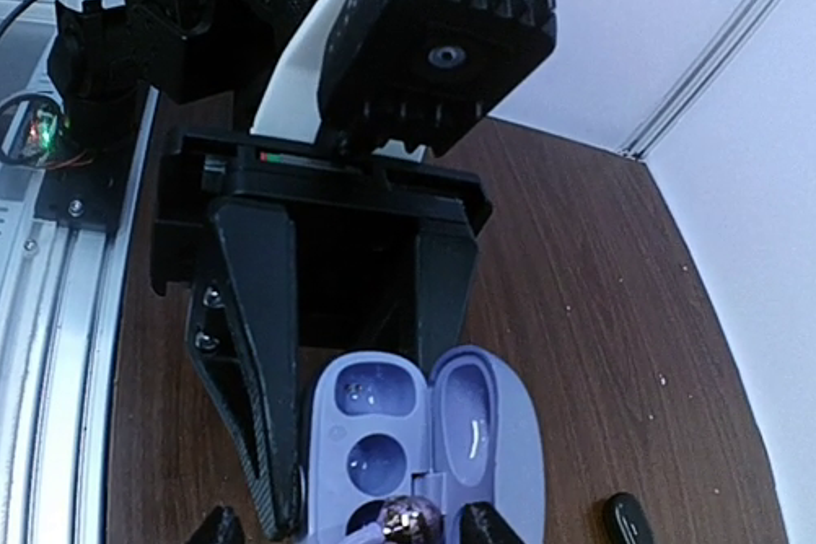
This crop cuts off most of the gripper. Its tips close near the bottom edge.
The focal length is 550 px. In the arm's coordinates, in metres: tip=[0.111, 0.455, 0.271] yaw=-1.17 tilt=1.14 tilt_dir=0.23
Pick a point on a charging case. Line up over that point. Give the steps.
Charging case: at (453, 440)
Where the gripper would land: (342, 538)
Gap right in the image ~ 0.023 m
Gap up in the image ~ 0.021 m
Image right, in the arm's axes = (cos(yaw), sin(yaw)) = (cos(-1.17), sin(-1.17)) = (0.390, -0.921)
Image up, in the arm's axes = (-sin(yaw), cos(yaw)) = (0.921, 0.390)
Move = gap right * image right + gap up * image up = 0.023 * (0.390, -0.921) + 0.021 * (0.921, 0.390) = (0.028, -0.013) m
Target = tip + move = (0.111, 0.455) + (0.028, -0.013) = (0.139, 0.442) m
Distance to move = sqrt(0.028**2 + (-0.013)**2) = 0.031 m
Lined up before the move (within 0.02 m)? 0.031 >= 0.02, so no
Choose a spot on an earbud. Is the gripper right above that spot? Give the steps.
Earbud: at (406, 530)
Where the gripper would land: (342, 538)
Gap right in the image ~ 0.011 m
Gap up in the image ~ 0.001 m
Image right, in the arm's axes = (cos(yaw), sin(yaw)) = (cos(-1.17), sin(-1.17)) = (0.390, -0.921)
Image up, in the arm's axes = (-sin(yaw), cos(yaw)) = (0.921, 0.390)
Move = gap right * image right + gap up * image up = 0.011 * (0.390, -0.921) + 0.001 * (0.921, 0.390) = (0.005, -0.010) m
Target = tip + move = (0.111, 0.455) + (0.005, -0.010) = (0.116, 0.445) m
Distance to move = sqrt(0.005**2 + (-0.010)**2) = 0.011 m
Lined up (within 0.02 m)? 0.011 < 0.02, so yes
